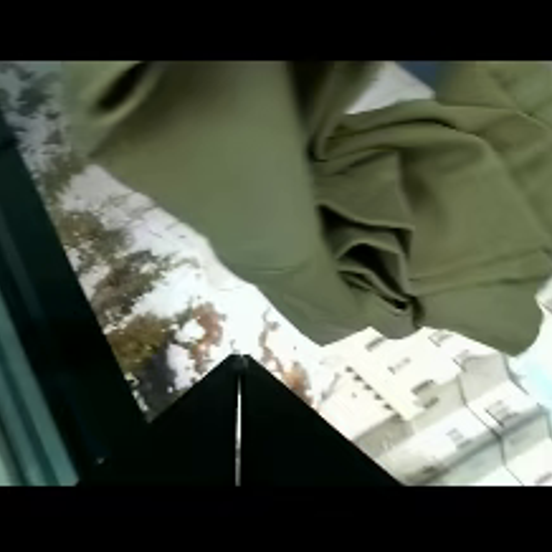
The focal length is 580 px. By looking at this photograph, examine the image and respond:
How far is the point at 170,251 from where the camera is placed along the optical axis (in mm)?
485

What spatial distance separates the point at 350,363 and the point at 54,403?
9.35 inches

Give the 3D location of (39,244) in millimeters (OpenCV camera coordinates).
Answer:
(-211, -28, 506)

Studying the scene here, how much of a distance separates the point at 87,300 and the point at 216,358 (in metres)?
0.13

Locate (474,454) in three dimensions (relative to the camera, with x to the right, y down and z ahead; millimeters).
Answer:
(138, 125, 411)

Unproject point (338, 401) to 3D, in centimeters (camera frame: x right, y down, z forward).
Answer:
(4.6, 9.3, 43.0)

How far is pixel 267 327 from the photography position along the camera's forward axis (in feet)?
1.47

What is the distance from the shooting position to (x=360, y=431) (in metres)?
0.42

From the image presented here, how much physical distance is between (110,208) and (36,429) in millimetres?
197

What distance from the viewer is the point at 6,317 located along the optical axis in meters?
0.48

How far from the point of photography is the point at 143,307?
469mm

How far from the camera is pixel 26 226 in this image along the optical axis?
0.52m

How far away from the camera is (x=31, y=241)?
508 millimetres

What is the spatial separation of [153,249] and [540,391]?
0.31 meters

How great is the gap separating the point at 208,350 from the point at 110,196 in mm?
174

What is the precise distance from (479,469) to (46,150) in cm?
45.8

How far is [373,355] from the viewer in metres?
0.44

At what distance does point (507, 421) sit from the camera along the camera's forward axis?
0.41m
